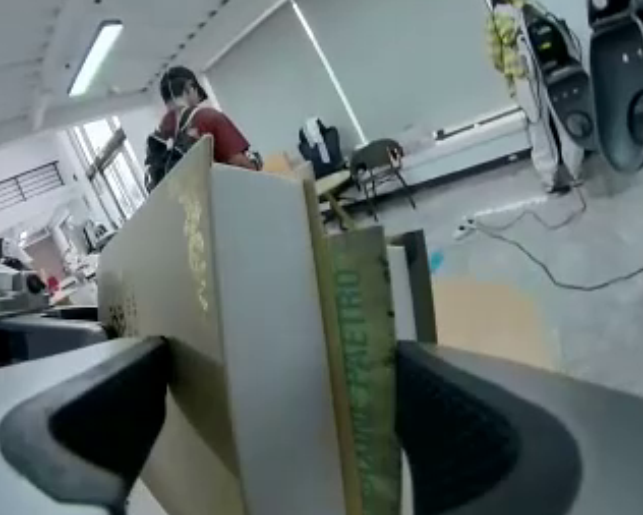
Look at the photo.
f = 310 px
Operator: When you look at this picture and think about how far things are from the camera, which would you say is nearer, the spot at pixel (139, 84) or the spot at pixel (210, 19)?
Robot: The spot at pixel (210, 19).
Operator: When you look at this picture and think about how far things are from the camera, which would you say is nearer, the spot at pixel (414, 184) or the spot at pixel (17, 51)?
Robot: The spot at pixel (17, 51).
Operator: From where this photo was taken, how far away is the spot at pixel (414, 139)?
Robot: Around 9.8 feet.
